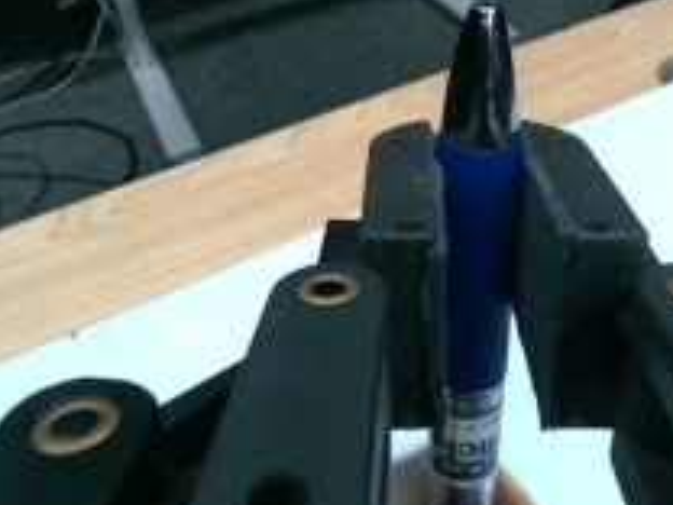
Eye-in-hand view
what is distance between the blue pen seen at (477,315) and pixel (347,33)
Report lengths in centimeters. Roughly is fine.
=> Approximately 167 centimeters.
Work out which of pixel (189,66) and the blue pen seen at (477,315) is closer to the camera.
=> The blue pen seen at (477,315).
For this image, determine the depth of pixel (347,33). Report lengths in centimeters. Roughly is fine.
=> Approximately 168 centimeters.
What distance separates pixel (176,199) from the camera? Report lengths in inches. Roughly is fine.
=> Approximately 14 inches.
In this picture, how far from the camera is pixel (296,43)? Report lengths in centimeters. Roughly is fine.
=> Approximately 168 centimeters.
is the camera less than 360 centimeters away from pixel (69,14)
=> Yes.
